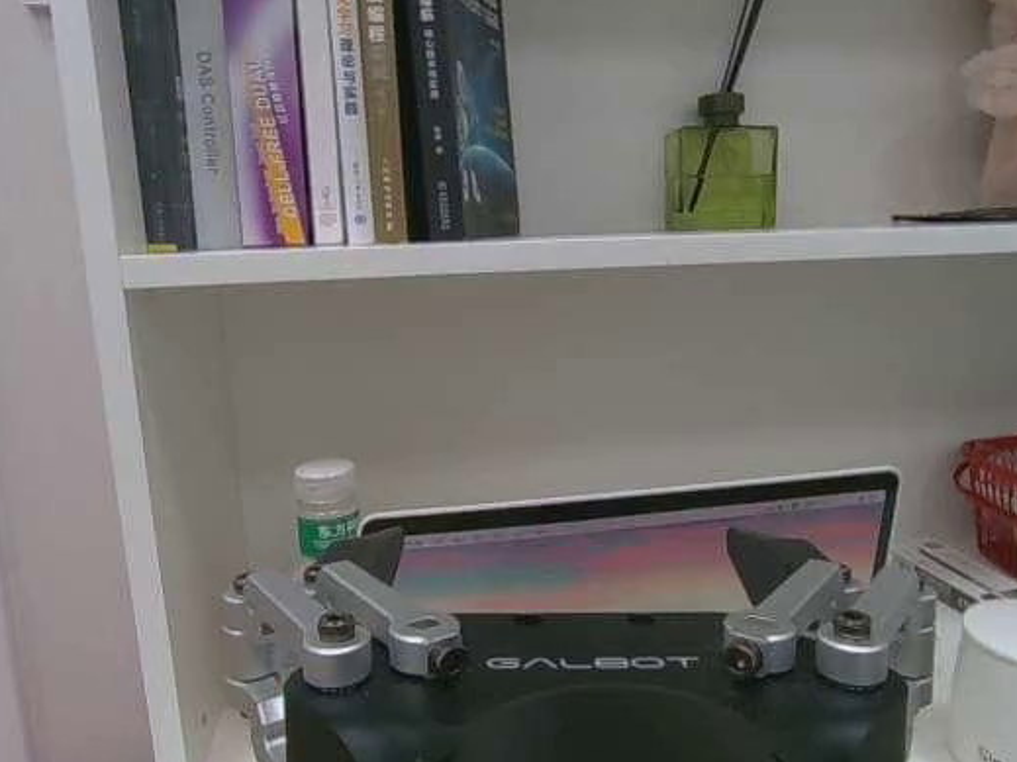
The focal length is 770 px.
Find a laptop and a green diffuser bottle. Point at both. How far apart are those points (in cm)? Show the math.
Laptop: pixel (628, 553), depth ≈ 41.9 cm
Green diffuser bottle: pixel (718, 161), depth ≈ 67.6 cm
Difference across the image ≈ 30.4 cm
Depth difference = 67.6 - 41.9 = 25.7 cm
Total distance = √(difference across the image² + depth difference²) = √(30.4² + 25.7²) = 39.8 cm
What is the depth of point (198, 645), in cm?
52.3
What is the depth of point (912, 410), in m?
0.798
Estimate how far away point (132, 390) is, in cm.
43.2
